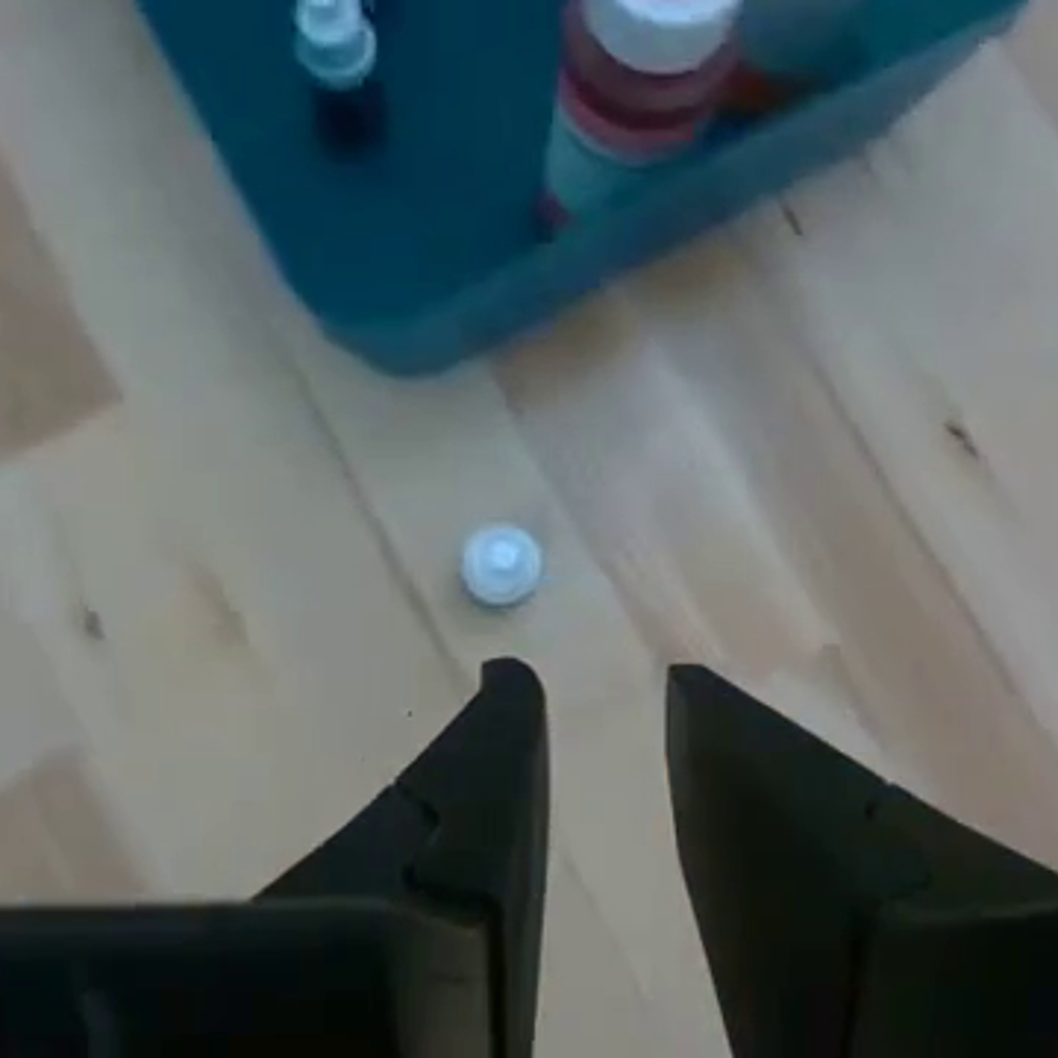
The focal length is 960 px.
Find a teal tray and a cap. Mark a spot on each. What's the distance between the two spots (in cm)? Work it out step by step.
Teal tray: at (424, 265), depth ~ 25.6 cm
Cap: at (501, 562), depth ~ 20.3 cm
Difference across the image ~ 8.1 cm
Depth difference = 25.6 - 20.3 = 5.3 cm
Total distance = sqrt(difference across the image**2 + depth difference**2) = sqrt(8.1**2 + 5.3**2) = 9.7 cm
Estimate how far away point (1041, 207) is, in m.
0.264
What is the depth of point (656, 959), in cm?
23.7
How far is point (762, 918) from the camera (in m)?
0.075
